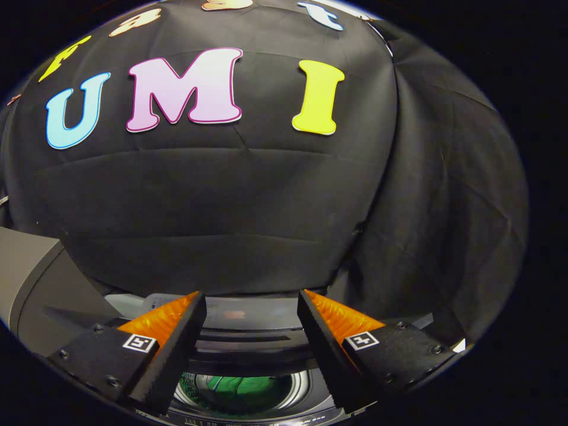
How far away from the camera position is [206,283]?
0.747 metres

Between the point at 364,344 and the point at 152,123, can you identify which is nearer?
the point at 364,344

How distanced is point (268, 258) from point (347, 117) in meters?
0.651

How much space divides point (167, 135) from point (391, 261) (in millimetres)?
915

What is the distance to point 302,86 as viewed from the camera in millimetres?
440

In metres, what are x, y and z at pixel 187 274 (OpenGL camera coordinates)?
(-0.393, -0.297, -0.698)

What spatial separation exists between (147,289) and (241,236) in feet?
1.983

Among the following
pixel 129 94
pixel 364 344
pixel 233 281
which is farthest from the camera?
pixel 233 281

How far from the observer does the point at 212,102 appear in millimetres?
410

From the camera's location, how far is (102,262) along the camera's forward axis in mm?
553

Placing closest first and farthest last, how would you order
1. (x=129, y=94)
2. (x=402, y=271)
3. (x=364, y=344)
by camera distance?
(x=364, y=344)
(x=129, y=94)
(x=402, y=271)

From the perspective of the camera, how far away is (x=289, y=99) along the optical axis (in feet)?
1.499

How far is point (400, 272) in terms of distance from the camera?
24.25 inches

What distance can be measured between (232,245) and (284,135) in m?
0.460

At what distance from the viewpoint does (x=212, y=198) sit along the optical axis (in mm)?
565

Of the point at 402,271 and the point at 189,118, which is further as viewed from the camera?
the point at 402,271

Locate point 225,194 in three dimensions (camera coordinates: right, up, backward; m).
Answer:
(-0.175, 0.066, -0.569)

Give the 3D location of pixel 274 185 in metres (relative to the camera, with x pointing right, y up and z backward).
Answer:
(-0.028, 0.097, -0.593)

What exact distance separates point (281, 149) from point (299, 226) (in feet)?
1.046

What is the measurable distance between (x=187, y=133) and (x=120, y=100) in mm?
268

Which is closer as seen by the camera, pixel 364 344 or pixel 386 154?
pixel 364 344

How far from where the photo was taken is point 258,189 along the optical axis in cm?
58.9

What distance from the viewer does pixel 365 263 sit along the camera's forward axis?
798 mm
